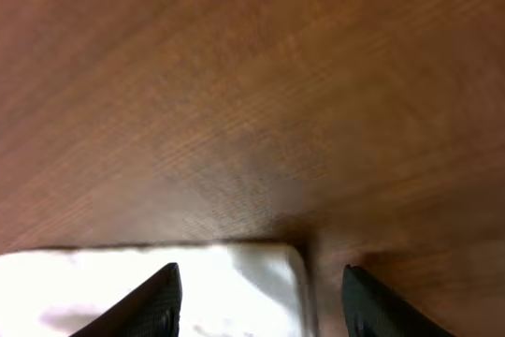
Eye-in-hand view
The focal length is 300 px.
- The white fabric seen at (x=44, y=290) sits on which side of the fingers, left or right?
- Confirmed: left.
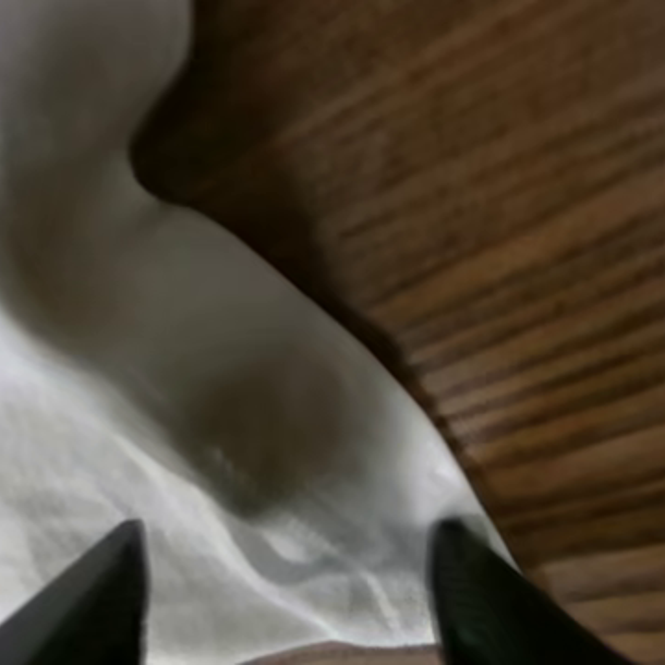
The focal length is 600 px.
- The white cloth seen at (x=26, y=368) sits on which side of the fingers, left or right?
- Confirmed: left.
